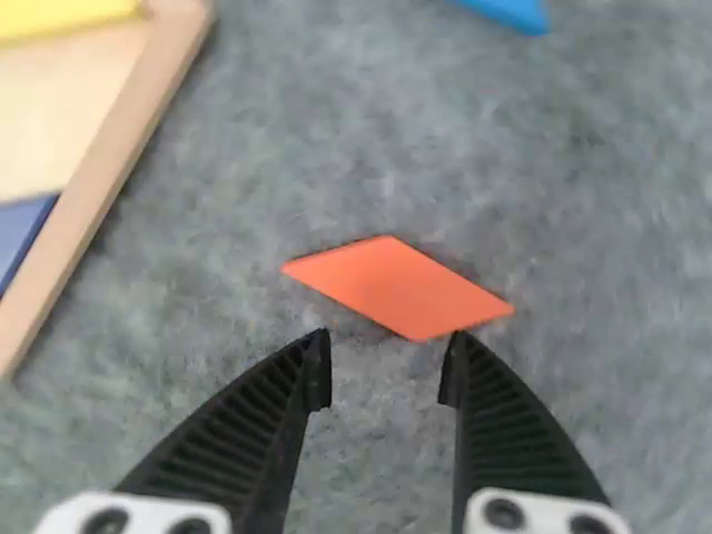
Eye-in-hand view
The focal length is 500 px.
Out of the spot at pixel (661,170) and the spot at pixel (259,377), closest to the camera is the spot at pixel (259,377).
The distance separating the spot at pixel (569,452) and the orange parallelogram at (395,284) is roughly 3 inches.
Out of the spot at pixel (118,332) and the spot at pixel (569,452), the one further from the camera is the spot at pixel (118,332).
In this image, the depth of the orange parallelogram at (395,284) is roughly 6 inches.
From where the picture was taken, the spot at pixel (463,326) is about 6 inches away.
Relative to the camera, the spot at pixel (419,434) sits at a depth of 7 inches.
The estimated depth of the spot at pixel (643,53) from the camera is 7 inches.
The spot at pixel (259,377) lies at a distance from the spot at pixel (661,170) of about 6 inches.
